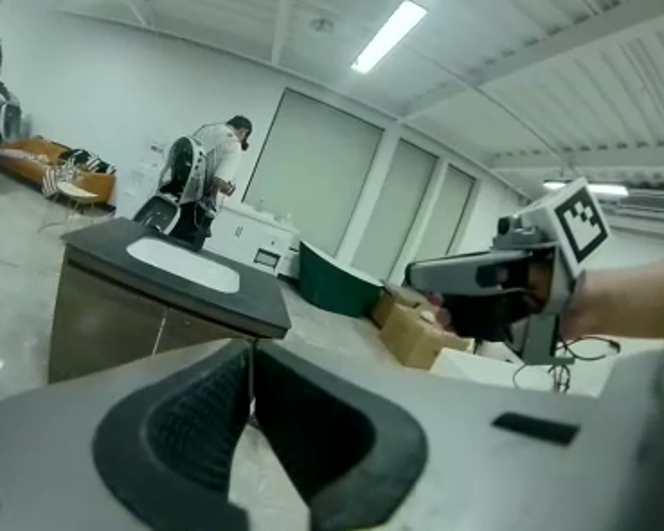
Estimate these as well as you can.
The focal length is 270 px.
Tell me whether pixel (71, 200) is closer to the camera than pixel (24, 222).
No
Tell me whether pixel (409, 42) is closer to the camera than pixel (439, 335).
Yes
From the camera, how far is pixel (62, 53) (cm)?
182
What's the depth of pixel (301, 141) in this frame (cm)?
341
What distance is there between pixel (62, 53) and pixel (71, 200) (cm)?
242
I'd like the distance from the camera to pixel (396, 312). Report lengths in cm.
324
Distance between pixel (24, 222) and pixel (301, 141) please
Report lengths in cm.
342
